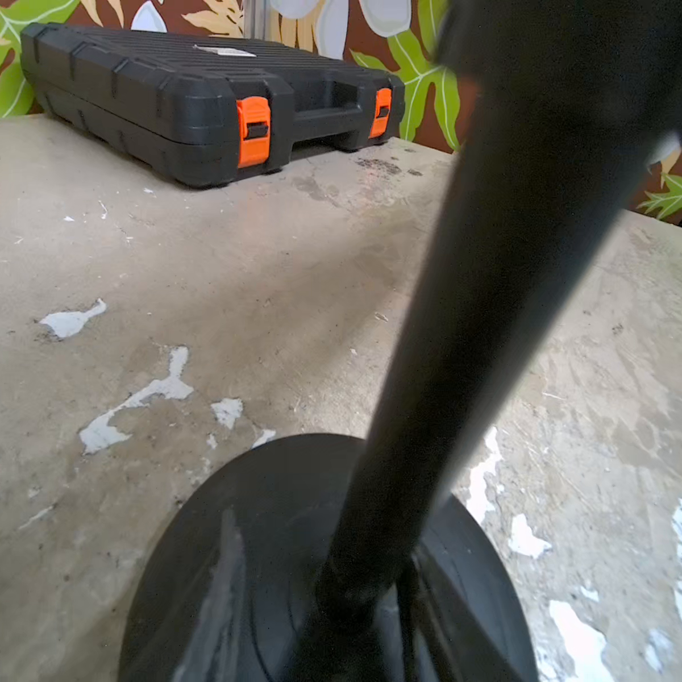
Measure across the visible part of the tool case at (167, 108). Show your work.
True span ≈ 41.8 cm
Opposite edges: (37, 98), (397, 127)
Span in the image = √((397 - 37)² + (127 - 98)²) = 361 px
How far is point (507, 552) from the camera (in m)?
0.141
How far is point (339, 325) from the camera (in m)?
0.224
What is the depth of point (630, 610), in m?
0.133
